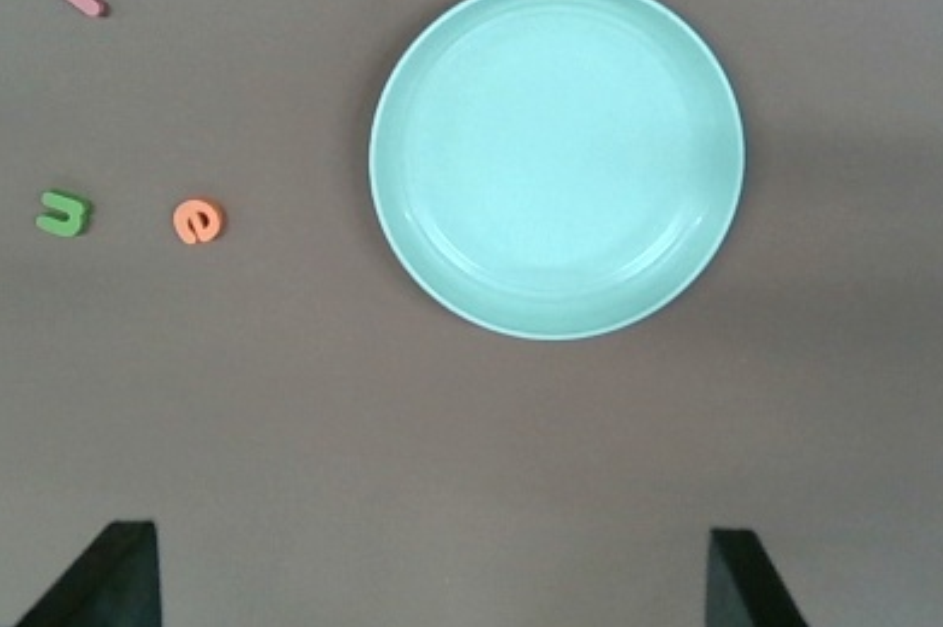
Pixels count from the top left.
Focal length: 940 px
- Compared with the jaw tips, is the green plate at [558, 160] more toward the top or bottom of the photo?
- The green plate at [558, 160] is closer to the top edge than the jaw tips.
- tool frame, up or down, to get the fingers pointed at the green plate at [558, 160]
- To aim directly at the green plate at [558, 160], the end effector must shift, in its own frame, up.
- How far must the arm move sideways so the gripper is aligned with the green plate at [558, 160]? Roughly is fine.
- Measured sideways from the fingers, the position of the green plate at [558, 160] is 4 centimetres to the right.
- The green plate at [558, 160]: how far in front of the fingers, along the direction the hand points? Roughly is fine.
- To be level with the green plate at [558, 160], the gripper must still advance 36 centimetres.
